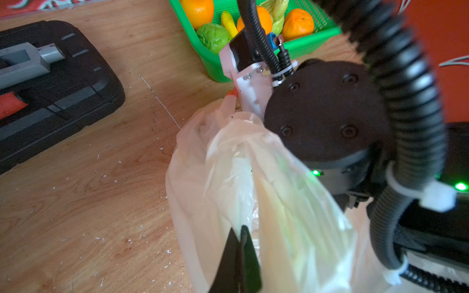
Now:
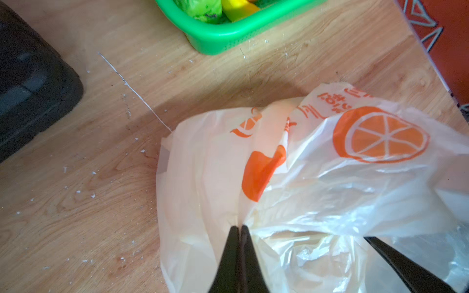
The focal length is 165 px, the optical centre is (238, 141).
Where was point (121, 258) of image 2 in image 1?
[128, 240]
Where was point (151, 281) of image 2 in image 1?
[151, 267]
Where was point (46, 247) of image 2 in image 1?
[68, 221]
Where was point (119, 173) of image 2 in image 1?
[140, 164]
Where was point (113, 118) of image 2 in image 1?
[142, 121]
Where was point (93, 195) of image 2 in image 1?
[115, 180]
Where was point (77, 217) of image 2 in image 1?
[99, 197]
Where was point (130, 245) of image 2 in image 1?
[139, 228]
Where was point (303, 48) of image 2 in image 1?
hidden
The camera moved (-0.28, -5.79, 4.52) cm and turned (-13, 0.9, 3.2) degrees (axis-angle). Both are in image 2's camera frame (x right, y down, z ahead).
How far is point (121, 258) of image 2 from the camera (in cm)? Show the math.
In image 1: (128, 240)
Lens distortion: small, but non-square pixels can throw off triangulation
Depth ~ 21.6 cm
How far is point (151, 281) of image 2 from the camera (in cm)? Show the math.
In image 1: (151, 267)
Lens distortion: small, but non-square pixels can throw off triangulation
Depth ~ 22.1 cm
